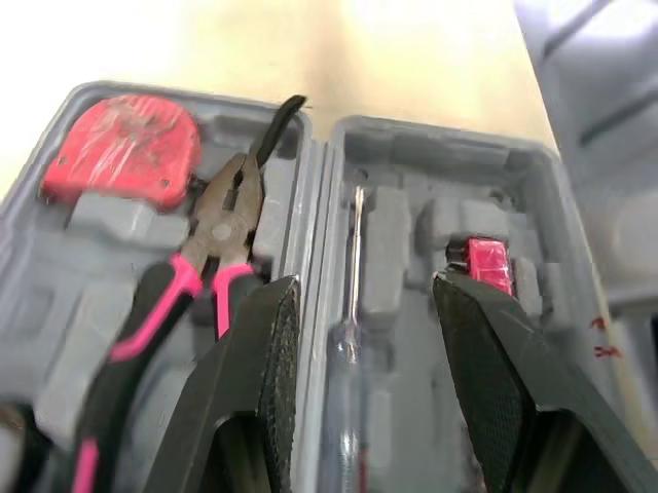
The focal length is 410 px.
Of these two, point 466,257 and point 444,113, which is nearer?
point 466,257

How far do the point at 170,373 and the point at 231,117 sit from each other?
0.406 feet

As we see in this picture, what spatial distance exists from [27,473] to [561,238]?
0.221 metres

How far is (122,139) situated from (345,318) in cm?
12.7

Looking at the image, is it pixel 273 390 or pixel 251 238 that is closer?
pixel 273 390

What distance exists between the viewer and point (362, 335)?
0.508 feet

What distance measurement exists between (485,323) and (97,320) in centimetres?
13.6

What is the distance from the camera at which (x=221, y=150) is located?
0.194 m

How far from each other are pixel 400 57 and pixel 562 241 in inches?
6.07

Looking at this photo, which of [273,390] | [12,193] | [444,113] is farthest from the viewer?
[444,113]

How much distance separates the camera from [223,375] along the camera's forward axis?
6.3 cm

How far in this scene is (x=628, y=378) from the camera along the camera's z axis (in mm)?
163

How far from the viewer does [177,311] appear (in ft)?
0.481

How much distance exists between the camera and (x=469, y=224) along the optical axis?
0.594 feet

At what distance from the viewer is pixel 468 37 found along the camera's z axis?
0.276 metres

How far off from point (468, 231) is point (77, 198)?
0.170 metres

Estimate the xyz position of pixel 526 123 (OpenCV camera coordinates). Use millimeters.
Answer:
(117, -74, 240)

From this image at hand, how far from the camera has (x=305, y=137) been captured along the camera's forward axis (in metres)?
0.191

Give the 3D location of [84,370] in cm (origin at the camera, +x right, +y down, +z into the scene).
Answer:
(-8.4, 4.2, 13.6)

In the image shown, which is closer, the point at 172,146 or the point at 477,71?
the point at 172,146

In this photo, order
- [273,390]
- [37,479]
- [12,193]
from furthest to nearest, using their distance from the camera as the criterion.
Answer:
[12,193]
[37,479]
[273,390]

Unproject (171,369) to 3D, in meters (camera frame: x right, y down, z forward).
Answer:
(-0.056, 0.042, 0.140)

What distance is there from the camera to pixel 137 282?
0.509 ft
